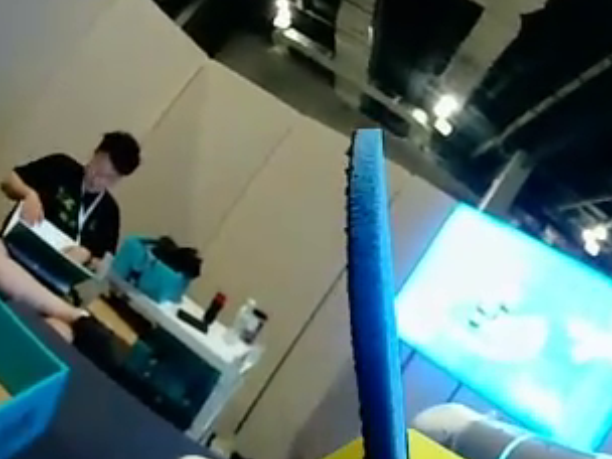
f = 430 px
Less than 4 metres from the camera: is that where the point at [333, 75] is? Yes or no?
No
I need to know: is the point at [558, 250] over 0.7 metres from the camera? Yes or no?
Yes
Can you tell how far the point at [145, 268] is from the camera? [m] Round it.
1.7 metres
Compared to the point at [131, 45], how much farther from the lens is the point at [526, 220]? [m] Round it.
4.5 metres
Between the point at [526, 220] and the point at [333, 194], how far is it? [m] Round it.
5.7 metres
distance the point at [333, 75] and the point at [341, 180]
[m] Round it.
5.4 metres
How far does the camera sit from the point at [341, 180]? [m] Round it.
2.3 metres
